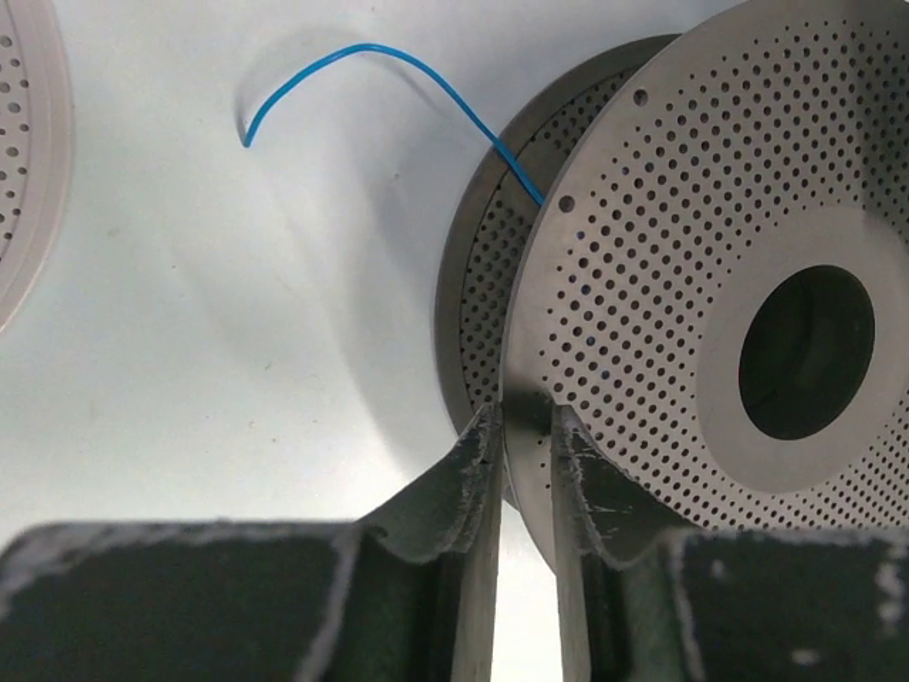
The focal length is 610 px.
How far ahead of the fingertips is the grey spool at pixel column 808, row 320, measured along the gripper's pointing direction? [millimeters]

49

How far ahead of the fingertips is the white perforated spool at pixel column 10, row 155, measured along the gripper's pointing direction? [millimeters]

48

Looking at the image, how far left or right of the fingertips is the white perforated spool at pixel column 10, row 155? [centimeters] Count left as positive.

12.6

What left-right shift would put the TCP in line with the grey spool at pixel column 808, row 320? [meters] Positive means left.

-0.089

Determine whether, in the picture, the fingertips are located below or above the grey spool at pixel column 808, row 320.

below

